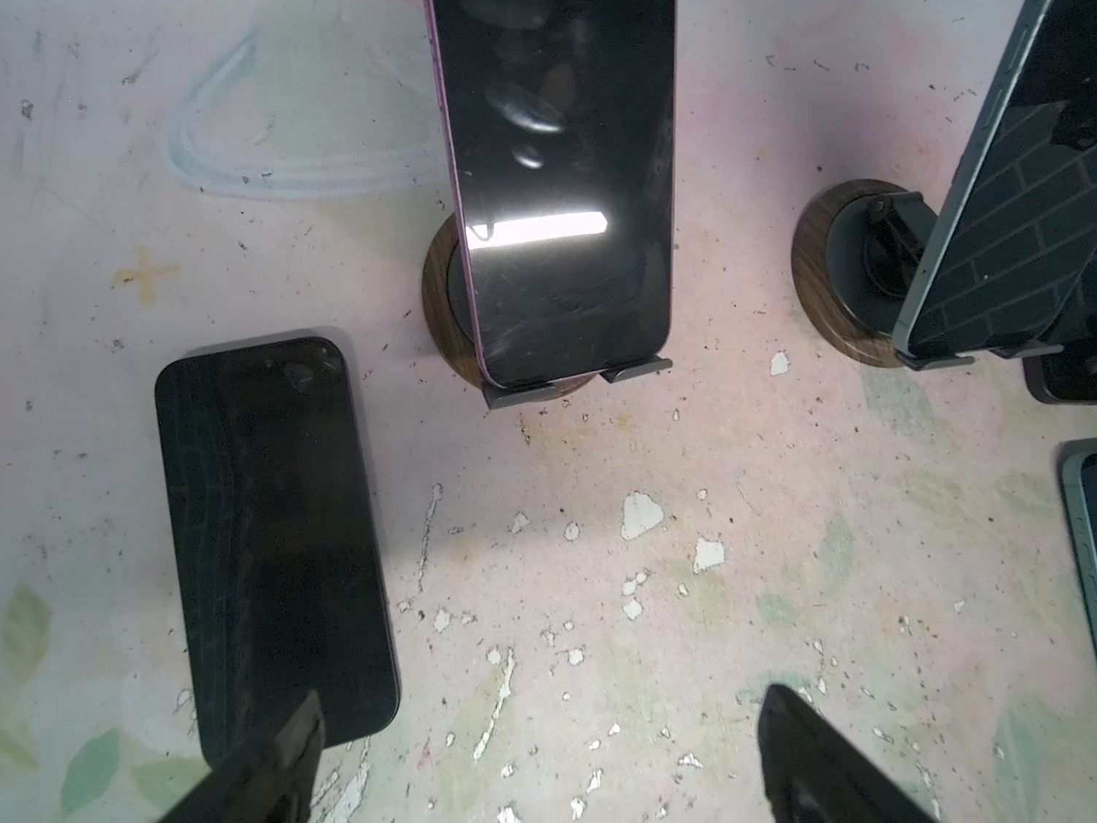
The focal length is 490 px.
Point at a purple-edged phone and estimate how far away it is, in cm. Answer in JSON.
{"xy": [552, 19], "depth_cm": 13.3}
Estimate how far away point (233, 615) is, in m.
0.189
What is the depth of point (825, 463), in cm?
23.8
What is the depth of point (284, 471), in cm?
19.9
